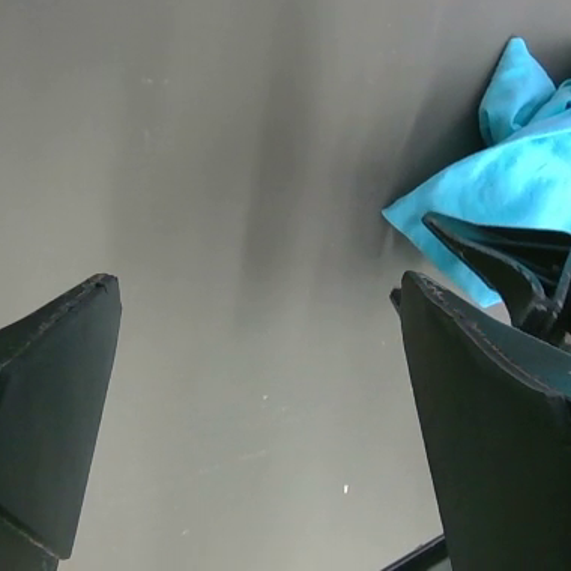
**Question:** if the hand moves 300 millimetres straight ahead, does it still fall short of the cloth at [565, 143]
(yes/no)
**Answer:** no

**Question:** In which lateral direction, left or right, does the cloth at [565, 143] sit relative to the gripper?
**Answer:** right

